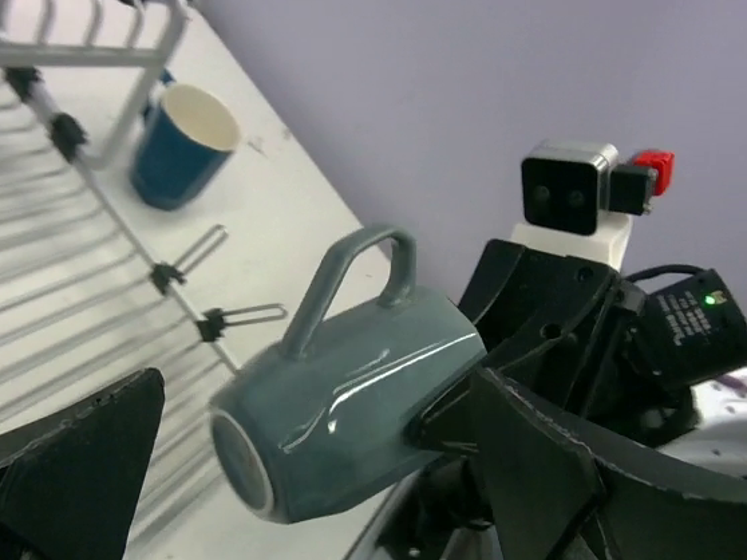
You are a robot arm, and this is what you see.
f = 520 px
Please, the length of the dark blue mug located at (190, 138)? 4.9 in
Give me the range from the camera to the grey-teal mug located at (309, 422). 7.8 in
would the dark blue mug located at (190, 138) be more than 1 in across yep
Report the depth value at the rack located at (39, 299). 16.7 in
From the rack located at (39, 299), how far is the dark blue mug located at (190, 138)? 7.5 in
